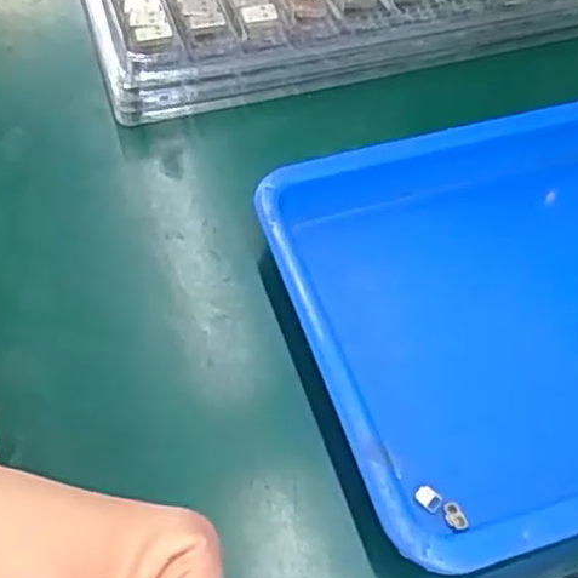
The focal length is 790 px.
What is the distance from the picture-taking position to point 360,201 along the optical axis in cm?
35.3

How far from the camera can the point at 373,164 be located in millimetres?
346

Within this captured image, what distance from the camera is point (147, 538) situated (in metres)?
0.208

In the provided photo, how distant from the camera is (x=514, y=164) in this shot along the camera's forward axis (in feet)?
1.193

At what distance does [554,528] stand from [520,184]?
16.8cm

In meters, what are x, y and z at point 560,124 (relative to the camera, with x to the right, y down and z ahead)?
(0.126, -0.078, 0.365)

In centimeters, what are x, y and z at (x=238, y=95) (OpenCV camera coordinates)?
(-2.6, -10.0, 39.5)

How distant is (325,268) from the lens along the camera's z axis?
0.343 meters

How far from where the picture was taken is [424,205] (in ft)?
1.171

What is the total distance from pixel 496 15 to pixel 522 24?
17 mm

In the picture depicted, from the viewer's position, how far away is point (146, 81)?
0.374m

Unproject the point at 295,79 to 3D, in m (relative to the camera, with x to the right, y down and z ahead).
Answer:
(0.003, -0.110, 0.400)

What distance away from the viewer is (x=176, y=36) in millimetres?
384

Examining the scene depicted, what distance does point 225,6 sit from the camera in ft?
1.310
